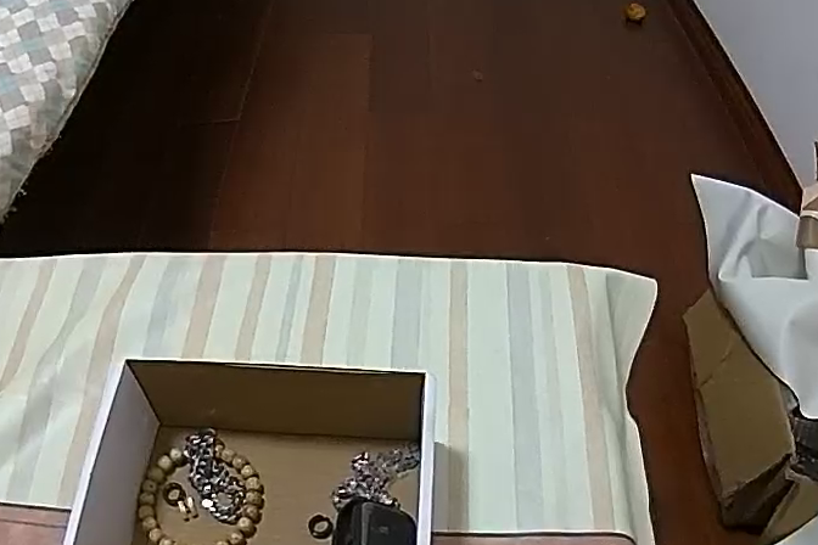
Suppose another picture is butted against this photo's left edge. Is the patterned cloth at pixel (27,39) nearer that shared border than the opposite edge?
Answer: Yes.
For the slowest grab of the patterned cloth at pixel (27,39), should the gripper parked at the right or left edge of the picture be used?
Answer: Right.
